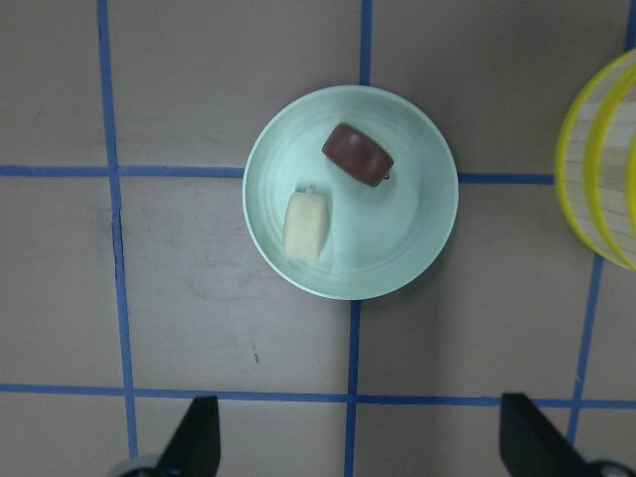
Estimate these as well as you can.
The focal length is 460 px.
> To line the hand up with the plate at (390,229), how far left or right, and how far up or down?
0.050 metres to the right and 0.040 metres up.
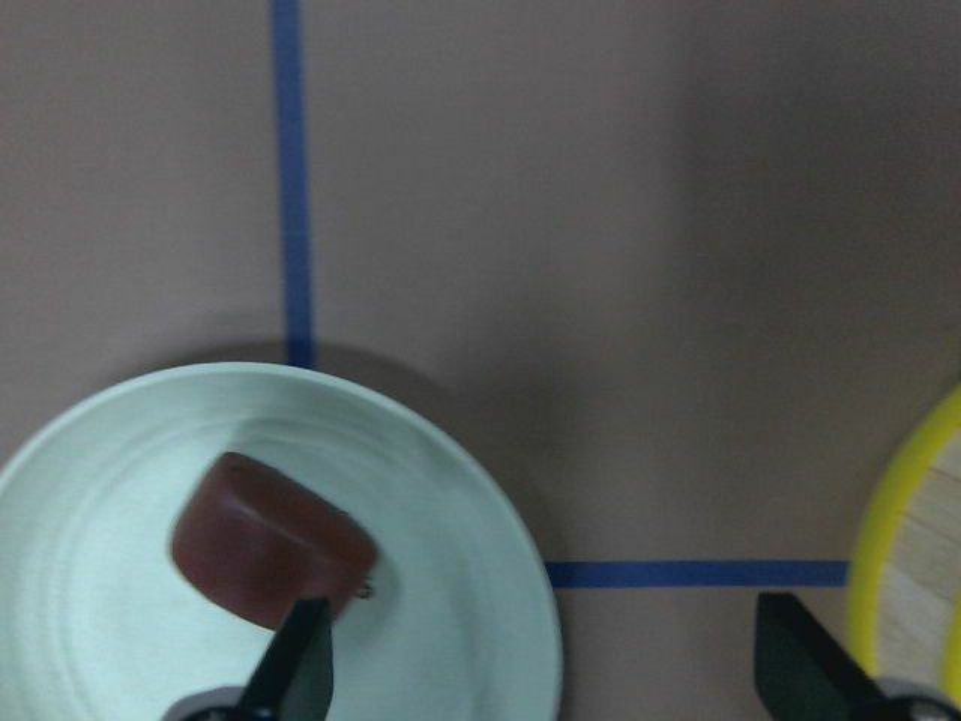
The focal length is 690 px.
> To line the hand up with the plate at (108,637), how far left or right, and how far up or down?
0.148 metres to the left and 0.051 metres down.
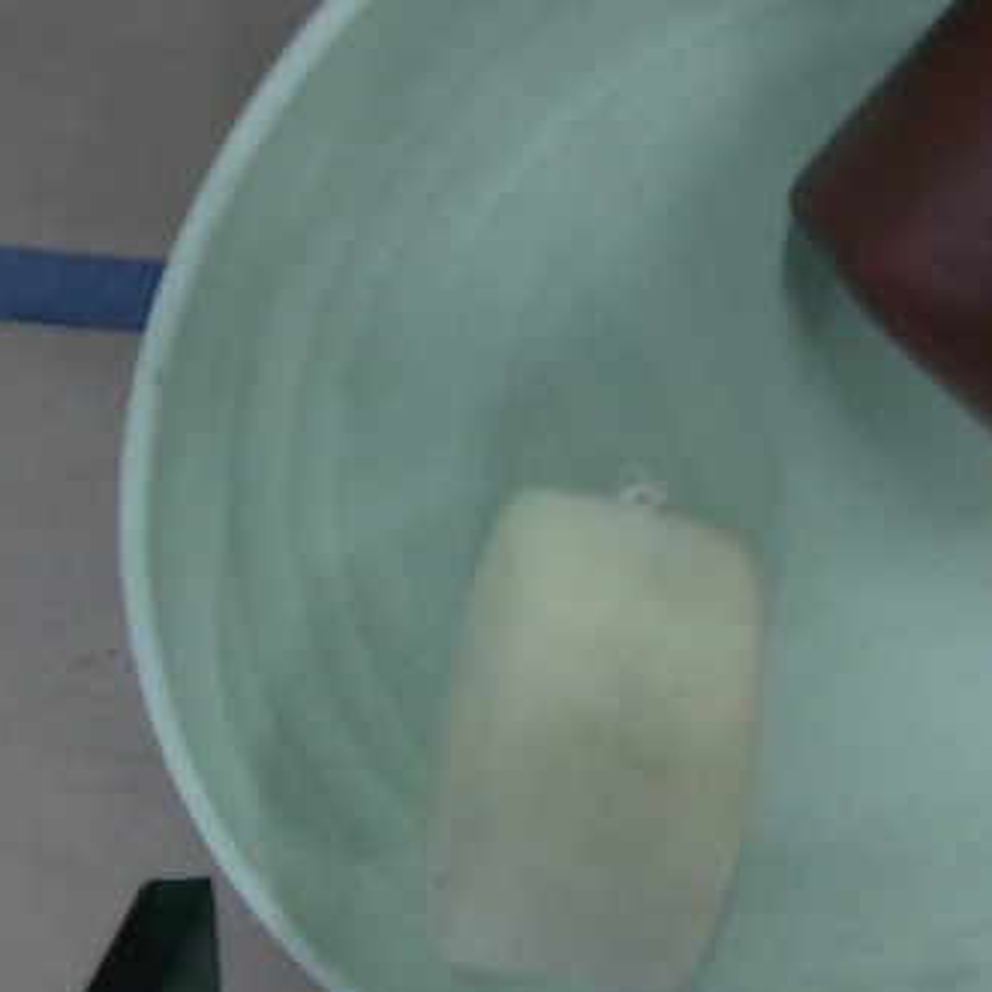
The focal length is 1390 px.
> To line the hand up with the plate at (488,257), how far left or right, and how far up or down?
0.015 metres to the left and 0.075 metres up.
